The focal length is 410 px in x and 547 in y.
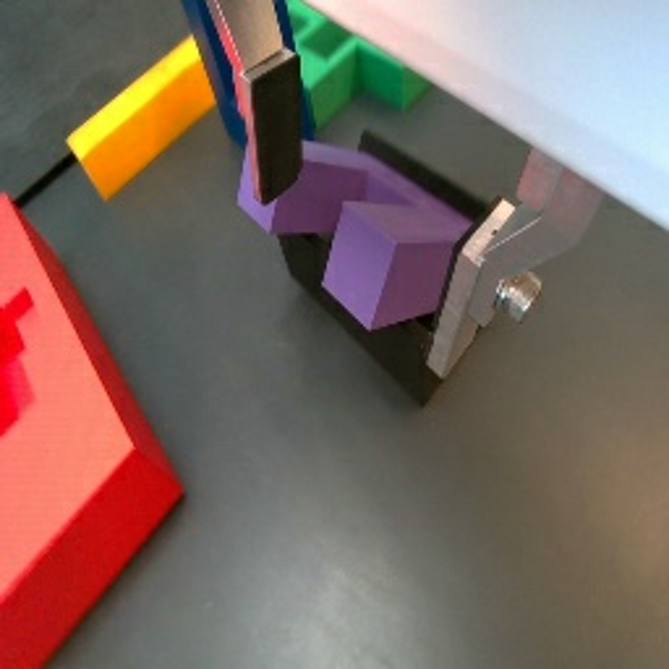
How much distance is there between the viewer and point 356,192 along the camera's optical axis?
0.240m

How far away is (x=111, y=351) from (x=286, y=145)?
20.3 cm

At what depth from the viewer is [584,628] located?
0.171 m

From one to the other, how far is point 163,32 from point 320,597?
0.448 meters

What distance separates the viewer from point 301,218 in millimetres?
218

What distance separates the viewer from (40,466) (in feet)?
0.642

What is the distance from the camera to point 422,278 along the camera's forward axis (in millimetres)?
184

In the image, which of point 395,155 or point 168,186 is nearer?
point 395,155

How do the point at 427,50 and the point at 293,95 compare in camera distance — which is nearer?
the point at 427,50

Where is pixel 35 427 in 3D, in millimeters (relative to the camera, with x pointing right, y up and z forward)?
(-149, -34, 207)

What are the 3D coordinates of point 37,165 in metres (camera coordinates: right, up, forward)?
(-0.282, 0.126, 0.396)

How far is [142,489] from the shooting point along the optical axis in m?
0.205

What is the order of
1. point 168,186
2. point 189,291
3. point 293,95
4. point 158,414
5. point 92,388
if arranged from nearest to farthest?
point 293,95 → point 92,388 → point 158,414 → point 189,291 → point 168,186

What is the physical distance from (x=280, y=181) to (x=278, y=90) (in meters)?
0.029

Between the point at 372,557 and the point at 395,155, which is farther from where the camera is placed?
the point at 395,155

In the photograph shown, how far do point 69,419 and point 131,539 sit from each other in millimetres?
57

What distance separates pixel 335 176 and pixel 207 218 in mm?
150

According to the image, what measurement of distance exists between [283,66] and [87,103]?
36.7cm

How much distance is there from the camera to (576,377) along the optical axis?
0.713 feet

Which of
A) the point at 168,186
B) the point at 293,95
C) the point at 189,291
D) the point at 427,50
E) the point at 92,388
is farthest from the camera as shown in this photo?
the point at 168,186

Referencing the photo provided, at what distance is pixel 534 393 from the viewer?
0.716 feet

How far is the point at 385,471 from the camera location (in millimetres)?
217

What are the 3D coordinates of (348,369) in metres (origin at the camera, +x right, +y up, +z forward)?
(0.013, -0.015, 0.247)
